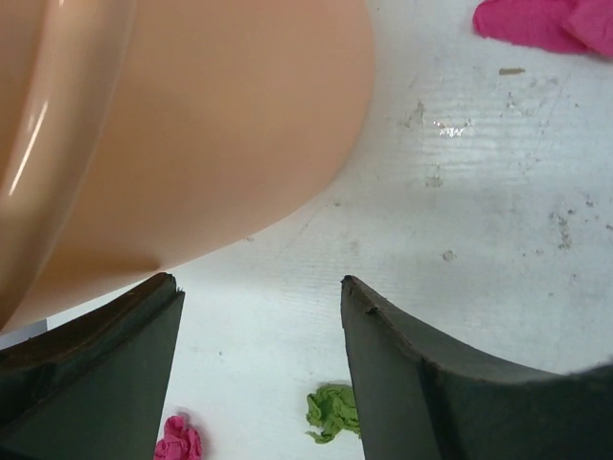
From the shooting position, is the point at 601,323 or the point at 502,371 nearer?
the point at 502,371

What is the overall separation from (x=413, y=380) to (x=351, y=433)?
0.258m

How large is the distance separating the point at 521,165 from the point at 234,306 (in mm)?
215

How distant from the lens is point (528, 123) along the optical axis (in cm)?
24.2

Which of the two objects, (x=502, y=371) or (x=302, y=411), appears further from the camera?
(x=302, y=411)

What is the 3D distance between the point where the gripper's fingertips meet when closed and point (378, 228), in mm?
144

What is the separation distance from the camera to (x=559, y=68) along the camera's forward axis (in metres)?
0.234

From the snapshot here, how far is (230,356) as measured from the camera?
326 mm

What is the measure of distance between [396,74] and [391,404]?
0.223m

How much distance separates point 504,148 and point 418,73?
6.7 cm

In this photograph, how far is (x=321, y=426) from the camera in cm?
29.5

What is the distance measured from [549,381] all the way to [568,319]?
0.795ft

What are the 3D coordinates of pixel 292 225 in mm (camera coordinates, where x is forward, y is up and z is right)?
(294, 3, -11)

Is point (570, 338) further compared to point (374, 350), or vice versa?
point (570, 338)

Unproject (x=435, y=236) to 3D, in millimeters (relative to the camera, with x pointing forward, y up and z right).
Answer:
(265, -4, 79)

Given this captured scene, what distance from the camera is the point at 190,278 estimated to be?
32.8 cm

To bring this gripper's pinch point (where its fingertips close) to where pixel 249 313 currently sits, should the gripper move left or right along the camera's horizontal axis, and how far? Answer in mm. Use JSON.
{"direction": "left", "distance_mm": 26}

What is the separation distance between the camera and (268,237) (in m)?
0.302

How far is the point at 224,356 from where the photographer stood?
0.327 meters

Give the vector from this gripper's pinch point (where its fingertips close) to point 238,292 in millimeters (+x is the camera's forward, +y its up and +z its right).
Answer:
(168, -30, -35)

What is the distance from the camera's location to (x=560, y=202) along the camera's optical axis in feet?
0.791

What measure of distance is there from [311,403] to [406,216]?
0.143m

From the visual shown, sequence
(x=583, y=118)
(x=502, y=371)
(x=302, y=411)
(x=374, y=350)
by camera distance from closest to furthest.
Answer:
1. (x=502, y=371)
2. (x=374, y=350)
3. (x=583, y=118)
4. (x=302, y=411)

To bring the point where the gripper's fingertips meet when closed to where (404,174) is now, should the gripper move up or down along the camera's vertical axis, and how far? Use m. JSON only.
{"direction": "up", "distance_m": 0.053}

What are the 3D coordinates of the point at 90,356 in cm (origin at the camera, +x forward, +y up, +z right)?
(7.6, -2.4, -4.2)

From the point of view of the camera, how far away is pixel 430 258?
0.877 feet

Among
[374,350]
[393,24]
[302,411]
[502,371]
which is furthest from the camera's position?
[302,411]
